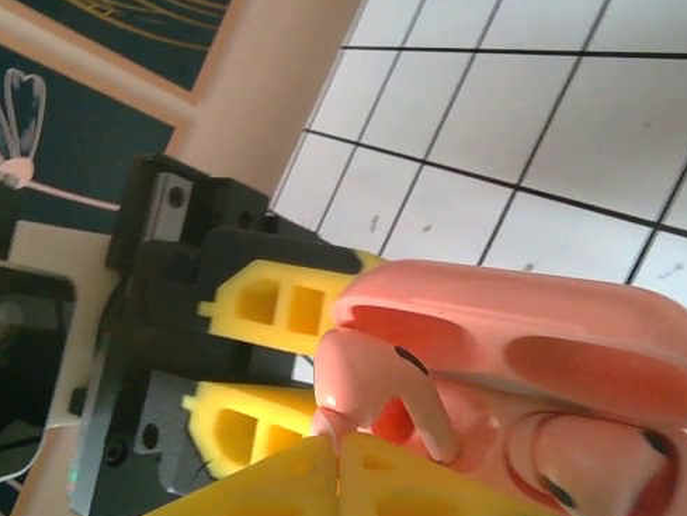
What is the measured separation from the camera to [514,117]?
0.411 m

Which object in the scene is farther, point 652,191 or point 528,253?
point 528,253

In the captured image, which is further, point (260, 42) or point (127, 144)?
point (260, 42)

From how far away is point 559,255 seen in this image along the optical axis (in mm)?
352

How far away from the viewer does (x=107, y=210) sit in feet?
2.029

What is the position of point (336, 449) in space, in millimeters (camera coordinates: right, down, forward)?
(-1, 29, 84)

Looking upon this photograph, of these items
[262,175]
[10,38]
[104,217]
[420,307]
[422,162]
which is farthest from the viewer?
[262,175]

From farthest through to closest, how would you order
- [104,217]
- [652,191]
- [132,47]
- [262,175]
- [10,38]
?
[262,175] > [104,217] > [132,47] > [10,38] > [652,191]

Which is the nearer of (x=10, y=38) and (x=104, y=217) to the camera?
(x=10, y=38)

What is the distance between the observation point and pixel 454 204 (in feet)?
1.409

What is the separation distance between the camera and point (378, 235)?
0.485m

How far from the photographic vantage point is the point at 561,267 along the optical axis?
13.73 inches

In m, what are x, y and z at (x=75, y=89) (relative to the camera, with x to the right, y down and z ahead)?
(-0.279, -0.175, 0.565)

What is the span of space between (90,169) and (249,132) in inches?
7.41

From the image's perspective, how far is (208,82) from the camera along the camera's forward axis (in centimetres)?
63.4

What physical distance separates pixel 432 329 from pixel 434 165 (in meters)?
0.372

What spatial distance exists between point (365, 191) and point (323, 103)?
15.8 centimetres

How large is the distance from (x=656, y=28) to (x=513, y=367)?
339 millimetres

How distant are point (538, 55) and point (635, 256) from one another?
0.176m

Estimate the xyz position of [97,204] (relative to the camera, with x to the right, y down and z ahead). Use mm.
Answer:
(-275, -60, 610)

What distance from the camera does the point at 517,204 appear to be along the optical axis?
38.7 centimetres

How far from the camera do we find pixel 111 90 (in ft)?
1.916
